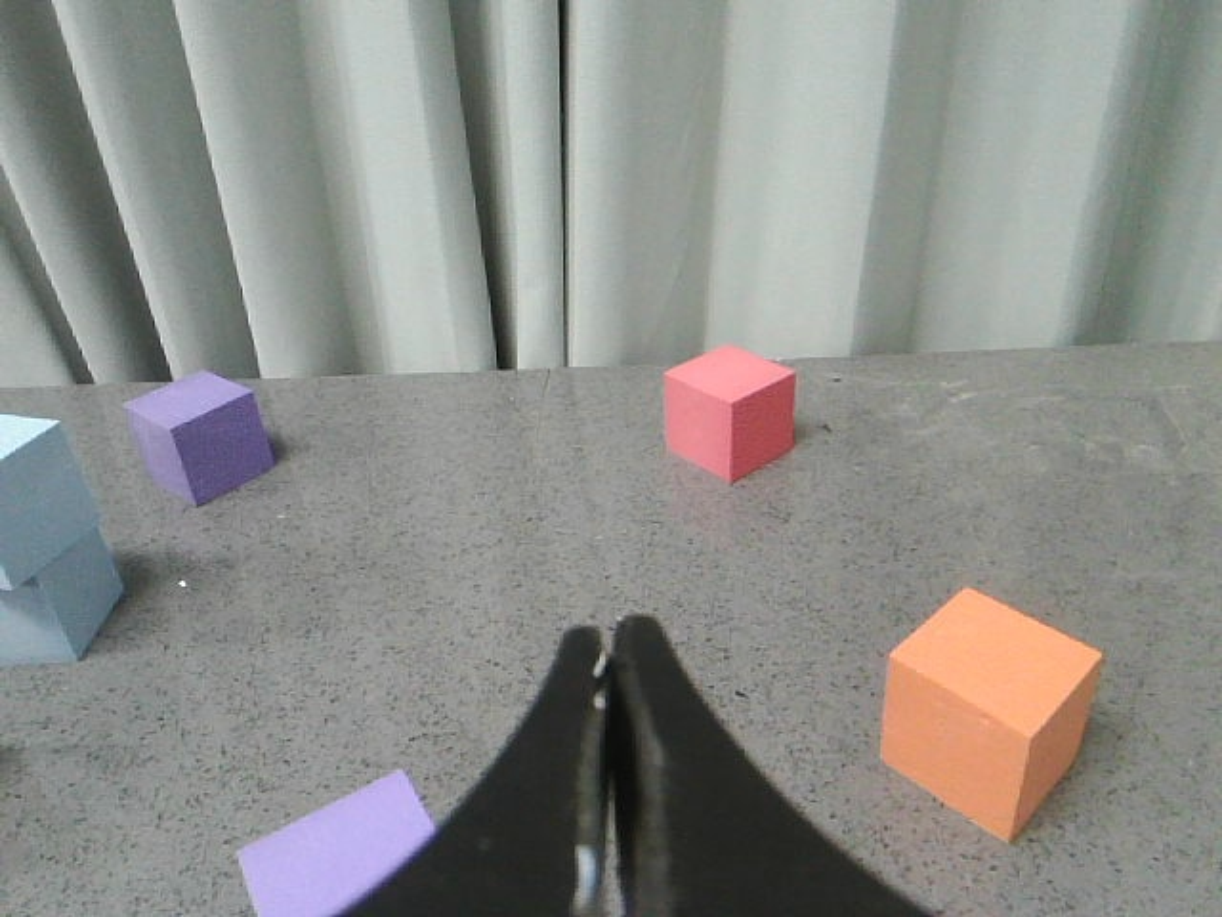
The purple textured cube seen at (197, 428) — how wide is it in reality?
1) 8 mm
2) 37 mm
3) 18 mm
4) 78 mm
4
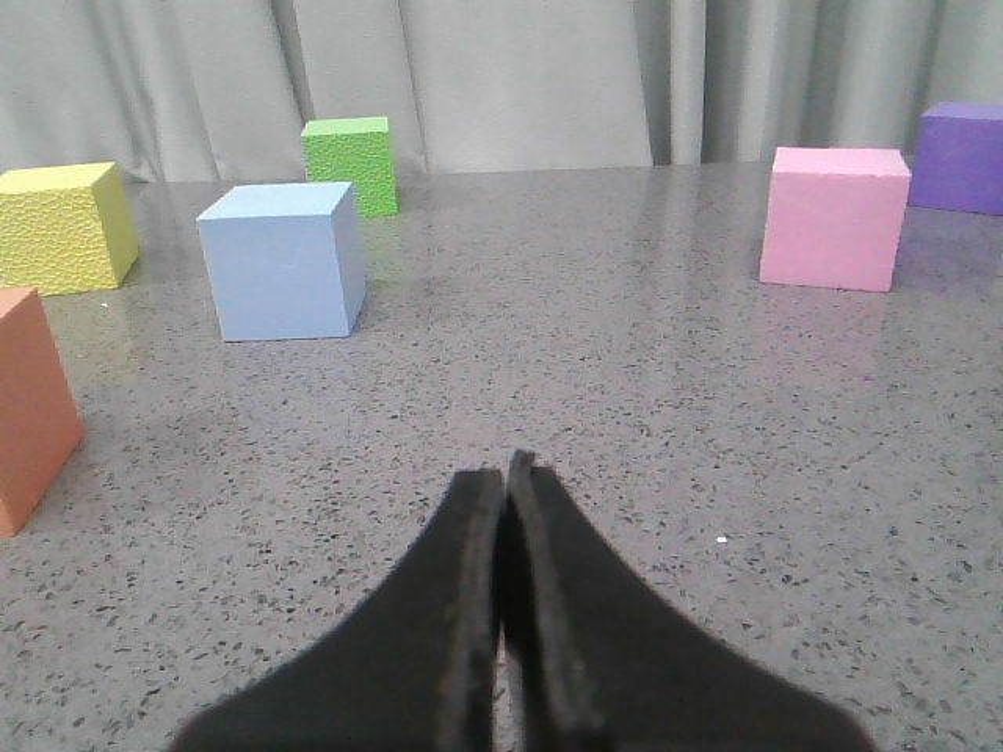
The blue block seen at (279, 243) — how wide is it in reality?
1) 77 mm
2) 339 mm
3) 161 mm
1
